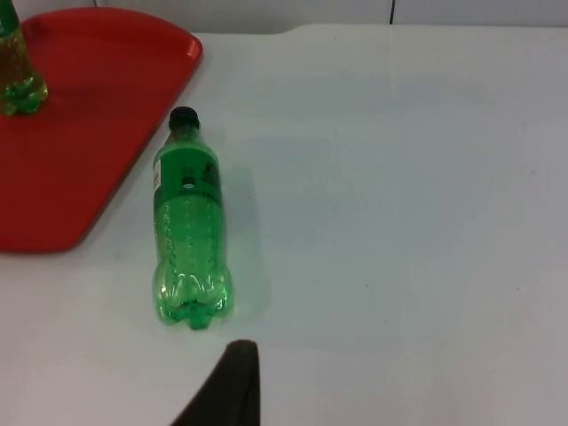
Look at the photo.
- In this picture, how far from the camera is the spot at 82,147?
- About 57.4 centimeters
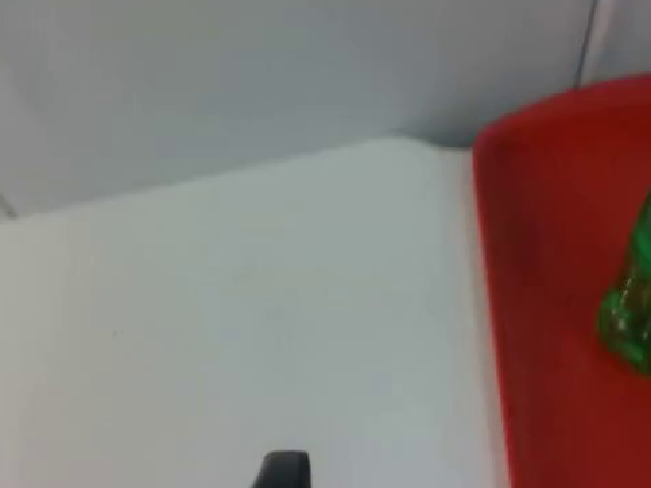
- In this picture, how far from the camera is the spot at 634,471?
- About 42.7 centimeters
